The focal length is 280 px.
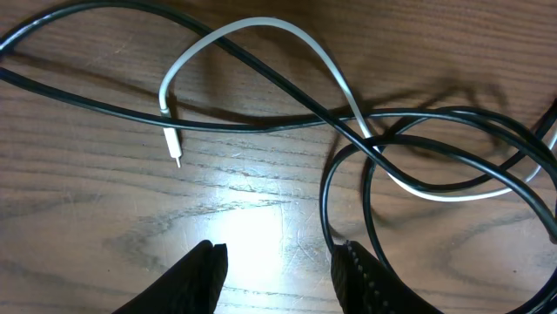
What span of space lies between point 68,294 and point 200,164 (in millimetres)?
121

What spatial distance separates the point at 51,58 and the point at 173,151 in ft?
0.222

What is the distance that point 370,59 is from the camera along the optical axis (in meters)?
0.148

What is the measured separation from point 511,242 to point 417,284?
77 millimetres

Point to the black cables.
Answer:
(324, 196)

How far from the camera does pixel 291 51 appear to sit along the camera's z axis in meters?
0.142

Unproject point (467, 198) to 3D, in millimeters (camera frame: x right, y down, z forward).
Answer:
(123, 27, 184)

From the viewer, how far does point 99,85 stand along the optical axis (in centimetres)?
13.5

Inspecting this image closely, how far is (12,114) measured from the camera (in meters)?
0.134

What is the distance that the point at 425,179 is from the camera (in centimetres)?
17.9

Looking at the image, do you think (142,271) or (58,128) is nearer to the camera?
(58,128)

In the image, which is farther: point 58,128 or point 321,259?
point 321,259

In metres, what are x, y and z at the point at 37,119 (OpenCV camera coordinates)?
(-0.119, -0.019, 0.137)

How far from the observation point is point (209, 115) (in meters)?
0.147

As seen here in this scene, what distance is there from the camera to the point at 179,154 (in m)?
0.153

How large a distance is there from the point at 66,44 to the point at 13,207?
0.094 meters

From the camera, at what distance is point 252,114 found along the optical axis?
15.0 centimetres

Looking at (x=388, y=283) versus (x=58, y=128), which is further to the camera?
(x=58, y=128)
